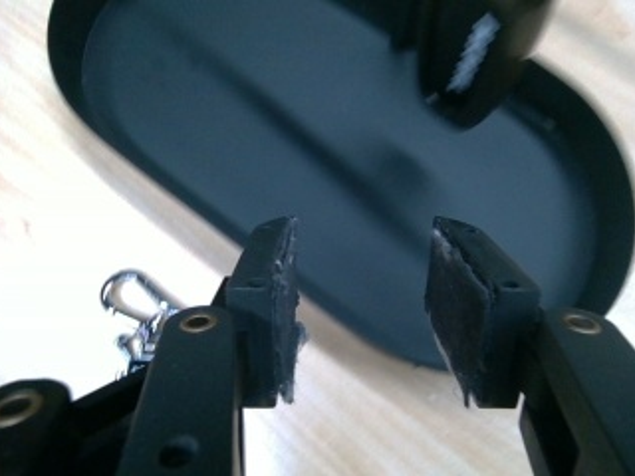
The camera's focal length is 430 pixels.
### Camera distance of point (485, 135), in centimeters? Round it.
22

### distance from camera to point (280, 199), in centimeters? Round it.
22

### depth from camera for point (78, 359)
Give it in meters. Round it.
0.20

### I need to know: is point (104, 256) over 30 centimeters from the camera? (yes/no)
no

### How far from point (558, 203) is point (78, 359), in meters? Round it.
0.24

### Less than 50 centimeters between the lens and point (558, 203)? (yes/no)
yes

